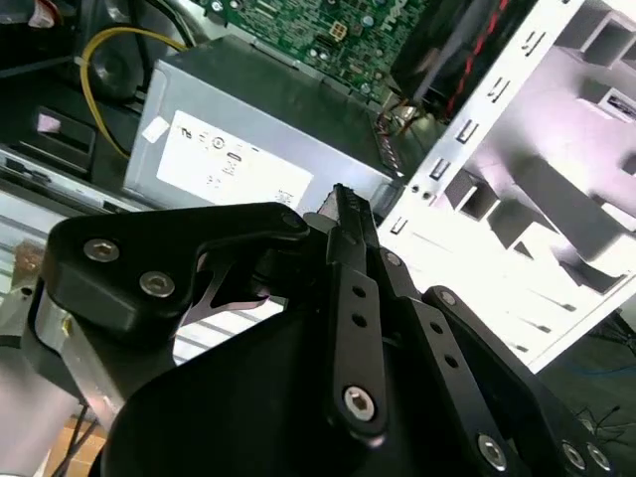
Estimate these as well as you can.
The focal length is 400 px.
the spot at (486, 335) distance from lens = 10.9 centimetres
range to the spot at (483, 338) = 10.8 centimetres
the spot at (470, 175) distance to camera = 36.8 centimetres
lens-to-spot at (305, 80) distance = 31.3 centimetres
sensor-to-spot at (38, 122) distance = 21.0 centimetres
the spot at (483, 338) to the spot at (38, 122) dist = 23.8 centimetres
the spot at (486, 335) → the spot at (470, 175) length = 28.8 centimetres
